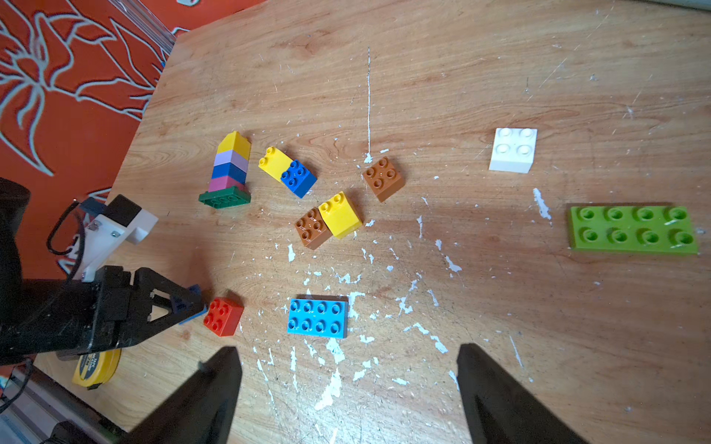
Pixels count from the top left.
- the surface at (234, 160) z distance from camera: 36.0cm.
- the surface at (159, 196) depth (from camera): 44.6cm.
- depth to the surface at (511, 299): 20.4cm.
